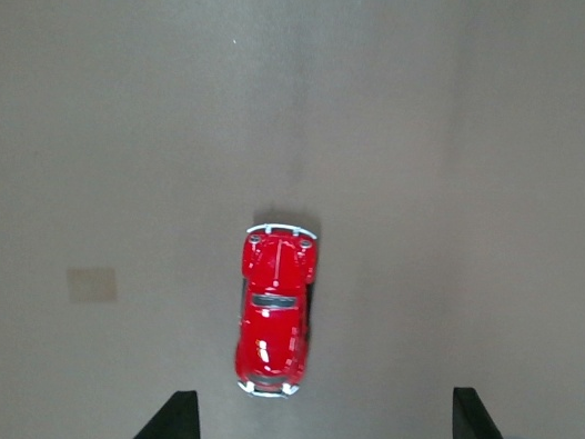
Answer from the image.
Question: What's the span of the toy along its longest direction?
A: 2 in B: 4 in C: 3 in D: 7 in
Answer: B: 4 in

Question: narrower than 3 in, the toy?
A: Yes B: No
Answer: A: Yes

